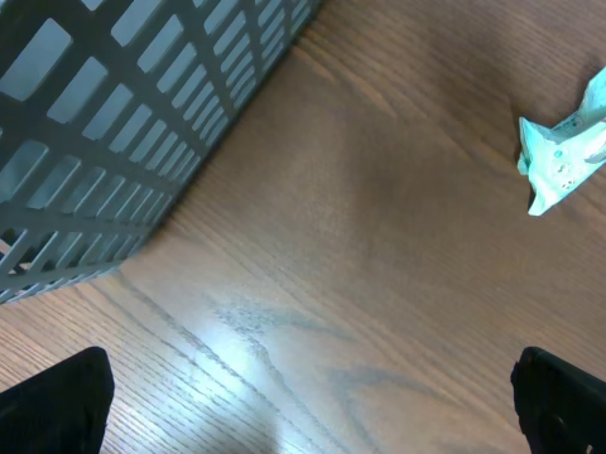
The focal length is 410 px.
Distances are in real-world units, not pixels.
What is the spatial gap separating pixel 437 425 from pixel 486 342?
0.079 meters

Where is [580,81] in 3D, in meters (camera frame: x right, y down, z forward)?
(0.243, -0.128, 0.353)

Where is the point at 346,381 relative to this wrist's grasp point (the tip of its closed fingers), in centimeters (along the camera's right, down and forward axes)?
(3.6, 9.4, 24.2)

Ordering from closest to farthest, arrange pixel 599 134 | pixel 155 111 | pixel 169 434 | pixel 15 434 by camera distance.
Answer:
pixel 15 434 < pixel 155 111 < pixel 599 134 < pixel 169 434

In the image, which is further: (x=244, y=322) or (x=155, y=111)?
(x=244, y=322)

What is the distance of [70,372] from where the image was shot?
80mm

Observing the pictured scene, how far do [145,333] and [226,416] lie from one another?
0.098 meters

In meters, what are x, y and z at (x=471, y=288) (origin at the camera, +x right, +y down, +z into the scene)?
(0.141, 0.051, 0.340)

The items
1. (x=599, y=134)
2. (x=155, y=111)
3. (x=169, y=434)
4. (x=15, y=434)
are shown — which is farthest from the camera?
(x=169, y=434)

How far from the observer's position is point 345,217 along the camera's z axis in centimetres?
35.1

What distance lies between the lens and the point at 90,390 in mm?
87

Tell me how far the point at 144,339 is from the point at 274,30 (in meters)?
0.266

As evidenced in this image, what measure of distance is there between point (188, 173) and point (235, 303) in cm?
11.5

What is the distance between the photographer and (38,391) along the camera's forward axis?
0.071 m

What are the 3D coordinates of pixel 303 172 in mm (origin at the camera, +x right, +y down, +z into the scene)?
(1, -47, 356)

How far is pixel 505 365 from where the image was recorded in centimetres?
33.3

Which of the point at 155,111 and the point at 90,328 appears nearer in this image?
the point at 155,111

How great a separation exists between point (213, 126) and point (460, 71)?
22.3cm

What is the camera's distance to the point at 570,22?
14.11 inches

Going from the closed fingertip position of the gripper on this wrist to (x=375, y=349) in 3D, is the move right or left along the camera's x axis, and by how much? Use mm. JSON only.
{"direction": "right", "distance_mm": 60}

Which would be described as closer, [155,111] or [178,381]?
[155,111]

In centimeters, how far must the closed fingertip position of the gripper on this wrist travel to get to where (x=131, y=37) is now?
13.7

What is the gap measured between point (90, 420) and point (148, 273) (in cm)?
28.1

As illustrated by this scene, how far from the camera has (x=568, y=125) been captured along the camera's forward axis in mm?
338

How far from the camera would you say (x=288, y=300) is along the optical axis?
346mm

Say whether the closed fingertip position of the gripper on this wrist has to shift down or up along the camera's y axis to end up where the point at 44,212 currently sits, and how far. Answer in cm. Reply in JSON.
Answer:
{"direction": "up", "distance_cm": 4.0}

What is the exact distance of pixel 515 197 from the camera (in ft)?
1.133
